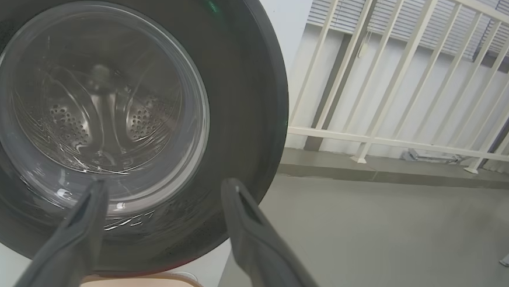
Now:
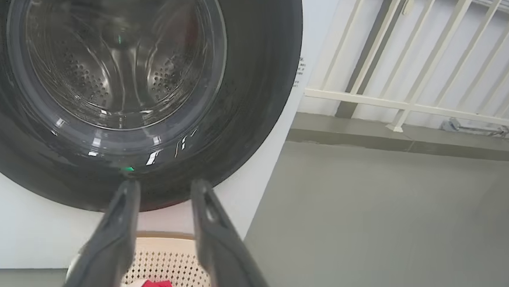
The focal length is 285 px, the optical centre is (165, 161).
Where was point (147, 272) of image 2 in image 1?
out of view
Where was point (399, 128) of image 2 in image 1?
[363, 159]
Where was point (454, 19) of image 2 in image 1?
[404, 61]
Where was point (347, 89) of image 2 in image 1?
[312, 125]
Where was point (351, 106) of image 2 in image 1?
[317, 140]
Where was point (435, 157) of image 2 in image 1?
[397, 185]
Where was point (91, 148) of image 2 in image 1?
[69, 194]
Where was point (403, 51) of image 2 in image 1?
[360, 89]
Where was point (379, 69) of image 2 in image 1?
[340, 106]
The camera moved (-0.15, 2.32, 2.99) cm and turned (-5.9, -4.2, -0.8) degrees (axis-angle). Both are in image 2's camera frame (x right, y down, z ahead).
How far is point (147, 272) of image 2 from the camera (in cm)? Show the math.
In image 1: out of view, so can't triangulate
Estimated depth: about 58.6 cm
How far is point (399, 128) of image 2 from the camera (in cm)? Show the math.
In image 1: (363, 159)
Lens distortion: too large to triangulate
Estimated depth: about 153.5 cm
